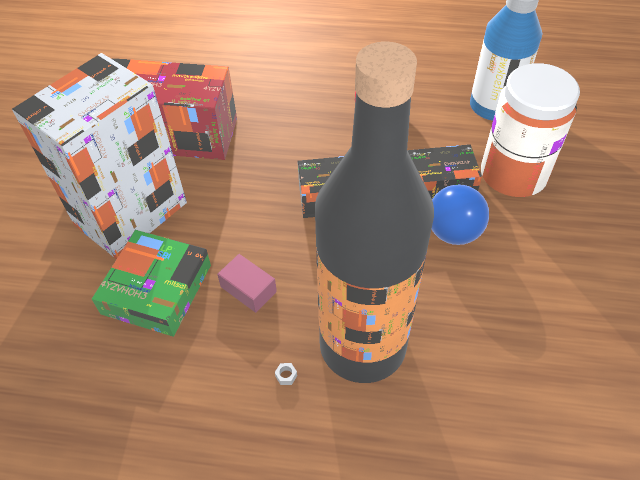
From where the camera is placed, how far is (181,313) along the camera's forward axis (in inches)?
22.28

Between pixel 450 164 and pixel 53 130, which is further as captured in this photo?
pixel 450 164

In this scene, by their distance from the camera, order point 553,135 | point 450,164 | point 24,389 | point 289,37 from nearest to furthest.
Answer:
point 24,389 < point 553,135 < point 450,164 < point 289,37

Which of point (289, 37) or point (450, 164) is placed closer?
point (450, 164)

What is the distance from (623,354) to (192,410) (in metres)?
0.37

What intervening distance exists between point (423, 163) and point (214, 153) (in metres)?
0.22

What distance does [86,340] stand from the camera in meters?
0.56

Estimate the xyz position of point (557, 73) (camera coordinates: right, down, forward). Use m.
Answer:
(0.216, -0.151, 0.580)

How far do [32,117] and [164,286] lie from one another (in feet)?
0.57

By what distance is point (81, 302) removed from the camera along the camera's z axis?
0.59 metres

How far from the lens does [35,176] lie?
679 mm

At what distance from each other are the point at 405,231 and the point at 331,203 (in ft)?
0.16

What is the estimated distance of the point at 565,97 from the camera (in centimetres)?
56.1

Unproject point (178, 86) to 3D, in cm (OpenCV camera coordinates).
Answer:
(-14.4, -15.6, 64.7)

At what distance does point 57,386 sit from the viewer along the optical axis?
537 millimetres

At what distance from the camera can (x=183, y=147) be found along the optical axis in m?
0.68

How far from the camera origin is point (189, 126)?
653mm
